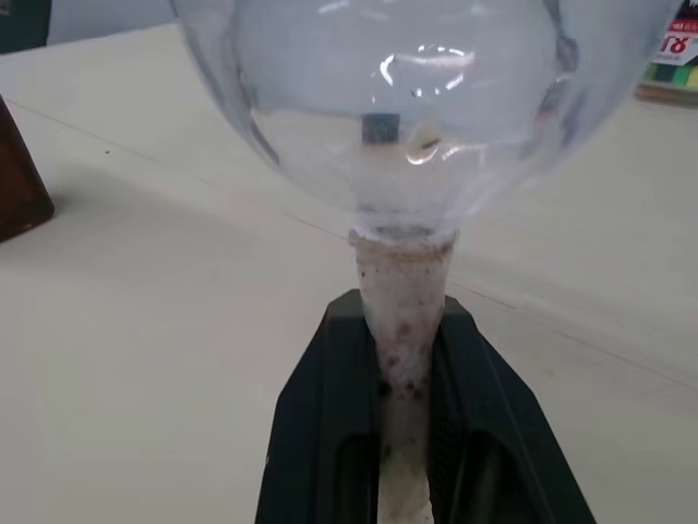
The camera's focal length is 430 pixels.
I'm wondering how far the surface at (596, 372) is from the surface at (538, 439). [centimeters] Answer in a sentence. The distance is about 12cm.
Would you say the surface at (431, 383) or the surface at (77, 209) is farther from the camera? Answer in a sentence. The surface at (77, 209) sits farther back.
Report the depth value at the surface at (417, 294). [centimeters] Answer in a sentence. I'd say 7cm.
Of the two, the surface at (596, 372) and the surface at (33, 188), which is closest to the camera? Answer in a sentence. Pretty sure it's the surface at (596, 372).
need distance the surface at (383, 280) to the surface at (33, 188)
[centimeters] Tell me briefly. Roughly 23cm.
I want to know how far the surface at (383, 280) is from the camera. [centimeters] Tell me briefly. About 7cm from the camera.
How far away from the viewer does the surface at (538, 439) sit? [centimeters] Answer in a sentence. The depth is 6cm.
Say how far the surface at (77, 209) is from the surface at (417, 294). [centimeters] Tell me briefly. 25cm or so.
